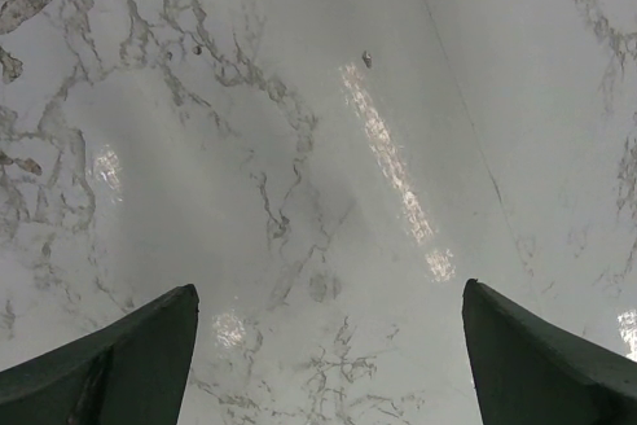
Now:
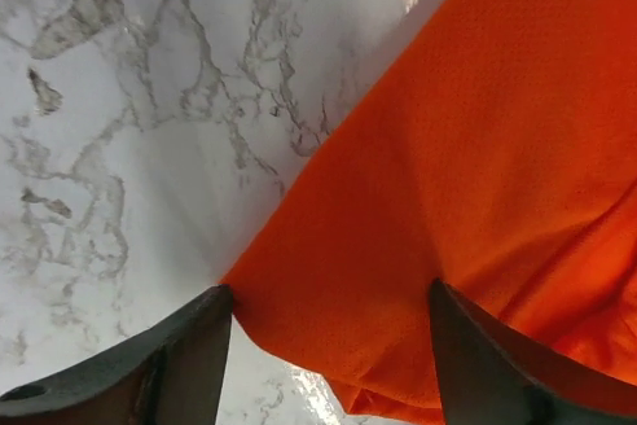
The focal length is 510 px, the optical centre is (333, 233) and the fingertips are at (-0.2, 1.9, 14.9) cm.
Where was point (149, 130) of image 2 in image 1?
[98, 82]
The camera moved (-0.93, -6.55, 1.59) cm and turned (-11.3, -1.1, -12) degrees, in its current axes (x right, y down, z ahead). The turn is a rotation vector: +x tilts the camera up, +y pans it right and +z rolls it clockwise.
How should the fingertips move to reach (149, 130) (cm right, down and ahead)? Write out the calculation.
Same point in image 1: (98, 82)
Lens distortion: small
With the camera's turn undone = (98, 82) rotated by (11.3, 1.1, 12) degrees = (139, -84)
Disparity in y = -84 - 130 = -214 px
Pixels from centre = -84 - 233 = -317 px
Depth = (focal length * move down - pixels from centre * move ahead) / disparity = (510 * (-6.55) - (-317) * 1.59) / (-214) = (-3340.5 - (-504.03)) / (-214) = -2836.47 / (-214) = 13.3 cm
Right of the camera = (x - centre x) * depth / focal length = (149 - 333) * 13.3 / 510 = -4.8 cm
Down from the camera = (y - centre y) * depth / focal length = (130 - 233) * 13.3 / 510 = -2.7 cm
Offset = (right, down, depth) - fingertips = (-4.8, -2.7, 13.3) - (-0.2, 1.9, 14.9) = (-4.6, -4.6, -1.6) cm
Between the fingers? no
